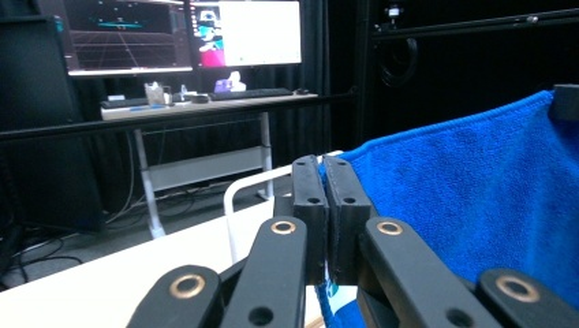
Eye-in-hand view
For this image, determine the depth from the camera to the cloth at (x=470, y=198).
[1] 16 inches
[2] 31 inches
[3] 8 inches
[3]
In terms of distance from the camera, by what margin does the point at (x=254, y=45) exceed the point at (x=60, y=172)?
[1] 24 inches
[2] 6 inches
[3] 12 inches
[3]
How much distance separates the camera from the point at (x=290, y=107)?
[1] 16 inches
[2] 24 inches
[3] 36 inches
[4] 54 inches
[4]
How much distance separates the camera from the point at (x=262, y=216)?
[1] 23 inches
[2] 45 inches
[1]
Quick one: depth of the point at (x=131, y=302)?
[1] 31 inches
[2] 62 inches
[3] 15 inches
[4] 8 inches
[3]
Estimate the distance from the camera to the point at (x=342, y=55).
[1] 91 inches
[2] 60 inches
[2]
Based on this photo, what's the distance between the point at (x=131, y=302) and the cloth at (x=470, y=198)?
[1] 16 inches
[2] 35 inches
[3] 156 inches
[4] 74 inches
[1]
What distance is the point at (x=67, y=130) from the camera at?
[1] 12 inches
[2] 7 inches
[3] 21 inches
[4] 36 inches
[4]
